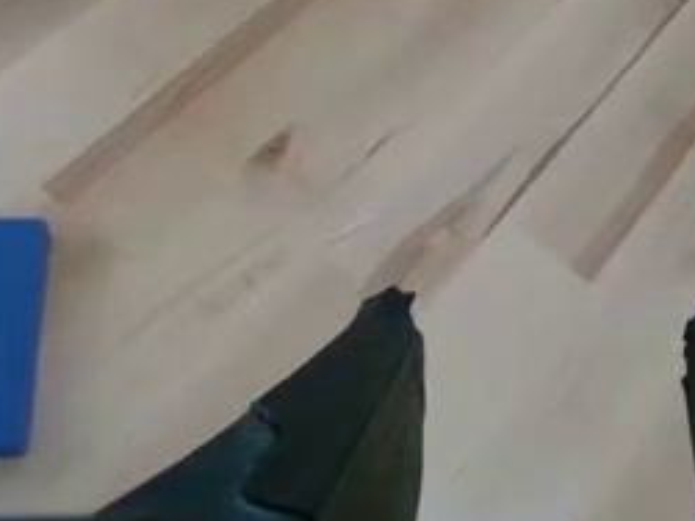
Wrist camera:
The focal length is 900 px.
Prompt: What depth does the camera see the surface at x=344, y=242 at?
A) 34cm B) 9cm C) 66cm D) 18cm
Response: A

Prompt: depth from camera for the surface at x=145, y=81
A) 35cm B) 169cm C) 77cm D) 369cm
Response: A

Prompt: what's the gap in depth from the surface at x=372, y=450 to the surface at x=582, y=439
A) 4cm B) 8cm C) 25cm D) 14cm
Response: C

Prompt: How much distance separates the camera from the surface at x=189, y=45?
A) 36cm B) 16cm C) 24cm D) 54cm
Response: A

